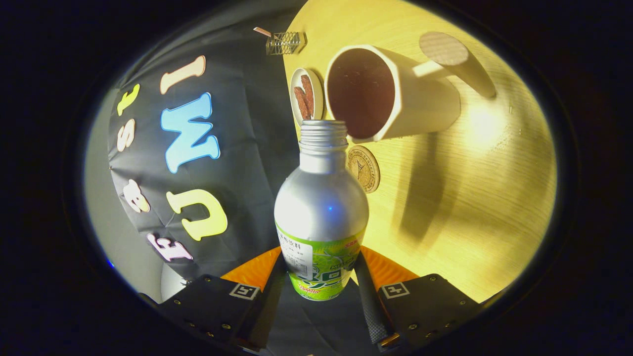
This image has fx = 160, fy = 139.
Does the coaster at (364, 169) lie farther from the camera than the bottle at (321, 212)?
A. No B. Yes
B.
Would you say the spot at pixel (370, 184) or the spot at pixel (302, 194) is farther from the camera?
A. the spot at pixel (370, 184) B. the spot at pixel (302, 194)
A.
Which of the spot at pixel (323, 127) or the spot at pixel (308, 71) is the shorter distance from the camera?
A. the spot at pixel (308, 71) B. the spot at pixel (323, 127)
B.
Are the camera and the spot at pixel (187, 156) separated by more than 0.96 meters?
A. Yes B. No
B.
